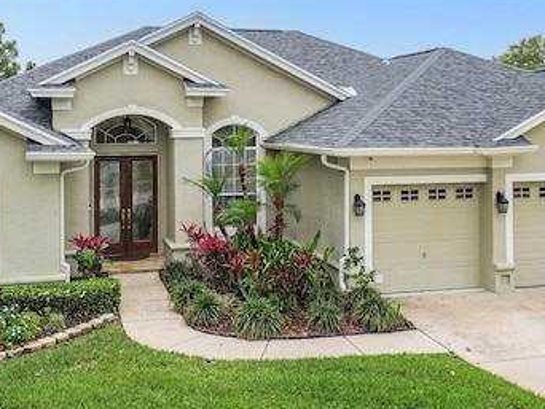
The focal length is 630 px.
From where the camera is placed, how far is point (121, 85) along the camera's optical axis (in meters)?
13.8

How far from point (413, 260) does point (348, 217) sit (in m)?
1.67

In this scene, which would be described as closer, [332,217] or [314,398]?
[314,398]

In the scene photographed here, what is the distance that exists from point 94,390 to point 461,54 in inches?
522

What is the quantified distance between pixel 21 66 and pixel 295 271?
33.3 metres

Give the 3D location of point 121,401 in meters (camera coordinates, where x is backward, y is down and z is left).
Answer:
(-7.17, 2.17, 1.67)

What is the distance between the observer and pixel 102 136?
583 inches

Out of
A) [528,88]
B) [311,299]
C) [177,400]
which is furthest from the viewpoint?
[528,88]

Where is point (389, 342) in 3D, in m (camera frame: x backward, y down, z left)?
(-9.62, 2.04, -1.74)

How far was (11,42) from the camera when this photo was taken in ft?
124

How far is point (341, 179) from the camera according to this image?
39.9 feet

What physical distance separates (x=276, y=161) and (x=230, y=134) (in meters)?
3.13

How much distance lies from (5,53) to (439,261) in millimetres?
33062

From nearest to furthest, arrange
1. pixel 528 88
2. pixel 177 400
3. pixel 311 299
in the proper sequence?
pixel 177 400 < pixel 311 299 < pixel 528 88

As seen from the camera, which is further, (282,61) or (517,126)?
(282,61)

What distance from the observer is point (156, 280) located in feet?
44.1

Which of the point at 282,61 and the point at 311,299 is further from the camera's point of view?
the point at 282,61

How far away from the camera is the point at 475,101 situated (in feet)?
46.2

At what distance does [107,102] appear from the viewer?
45.0 feet

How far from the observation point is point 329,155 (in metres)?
12.1

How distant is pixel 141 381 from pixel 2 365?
7.15 ft

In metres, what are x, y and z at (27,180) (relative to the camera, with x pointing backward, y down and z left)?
(-11.33, -0.44, 4.40)

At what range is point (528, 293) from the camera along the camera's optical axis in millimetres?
12516
